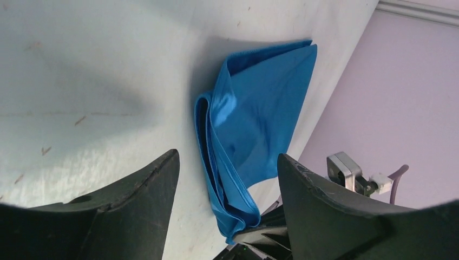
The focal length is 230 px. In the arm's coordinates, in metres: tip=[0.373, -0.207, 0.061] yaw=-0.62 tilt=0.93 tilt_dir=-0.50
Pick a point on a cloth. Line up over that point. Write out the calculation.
Cloth: pixel (246, 112)
Spot straight below the gripper: (172, 126)
Error right in the picture: about 0.093 m
Error up in the picture: about -0.048 m (measured parallel to the ground, though from here the point appears above the landing spot)
Picture right, in the arm's axes = (cos(yaw), sin(yaw)) = (cos(-0.62), sin(-0.62)) = (0.814, -0.581)
Picture up, in the arm's axes = (-sin(yaw), cos(yaw)) = (0.581, 0.814)
Move = error right * picture right + error up * picture up = 0.093 * (0.814, -0.581) + (-0.048) * (0.581, 0.814) = (0.048, -0.093) m
New position = tip + move = (0.373, -0.207) + (0.048, -0.093) = (0.421, -0.300) m
Distance to move = sqrt(0.048^2 + (-0.093)^2) = 0.105 m
Lined up already (within 0.02 m)? 0.105 >= 0.02, so no
